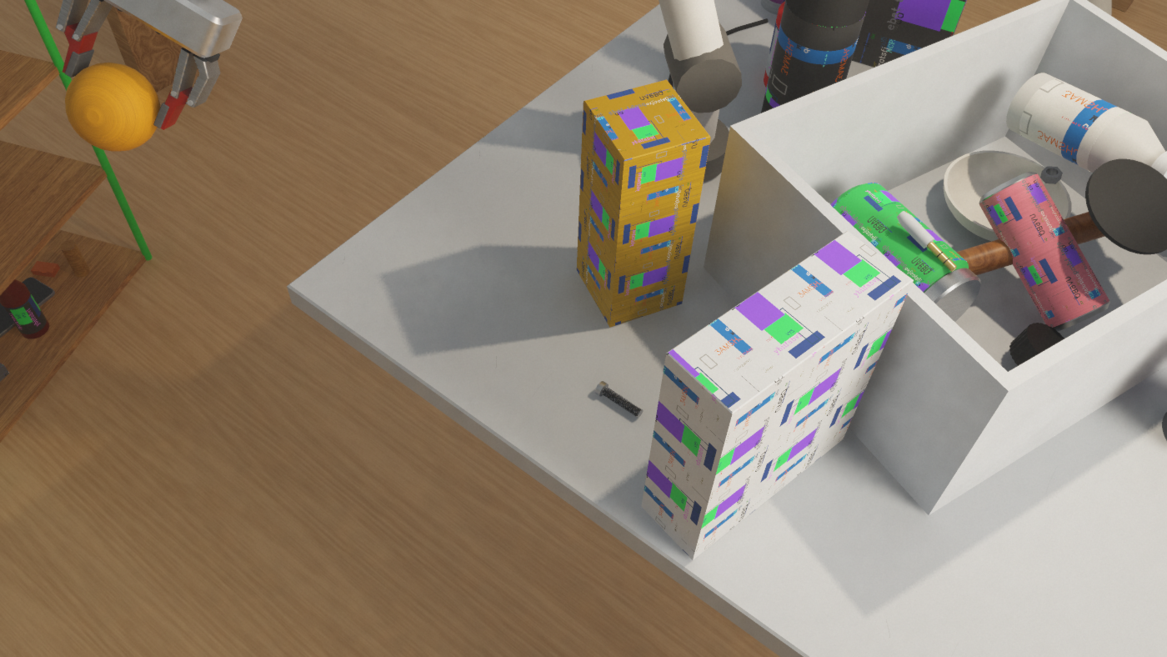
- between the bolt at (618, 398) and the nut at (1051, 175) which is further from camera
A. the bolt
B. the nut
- B
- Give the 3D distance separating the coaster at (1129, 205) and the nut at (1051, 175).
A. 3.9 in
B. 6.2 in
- B
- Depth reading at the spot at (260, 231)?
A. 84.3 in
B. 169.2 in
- A
